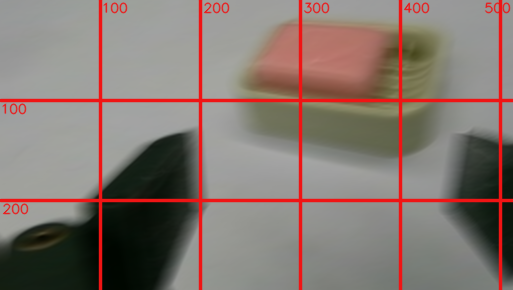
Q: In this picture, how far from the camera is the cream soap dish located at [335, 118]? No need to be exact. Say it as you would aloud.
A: Twenty-one centimetres
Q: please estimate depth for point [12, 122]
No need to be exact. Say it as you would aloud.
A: Thirty-five centimetres
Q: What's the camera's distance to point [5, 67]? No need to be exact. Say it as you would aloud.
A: Forty-two centimetres
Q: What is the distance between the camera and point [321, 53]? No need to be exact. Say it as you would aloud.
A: Twenty-two centimetres
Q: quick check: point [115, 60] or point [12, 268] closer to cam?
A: Point [12, 268]
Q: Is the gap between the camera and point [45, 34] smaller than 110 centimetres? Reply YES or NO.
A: YES
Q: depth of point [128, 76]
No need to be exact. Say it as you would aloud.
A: Thirty-four centimetres
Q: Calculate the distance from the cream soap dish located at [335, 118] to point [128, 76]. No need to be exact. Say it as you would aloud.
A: Twenty-one centimetres
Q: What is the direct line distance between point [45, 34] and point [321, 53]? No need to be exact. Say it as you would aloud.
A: Thirty-six centimetres
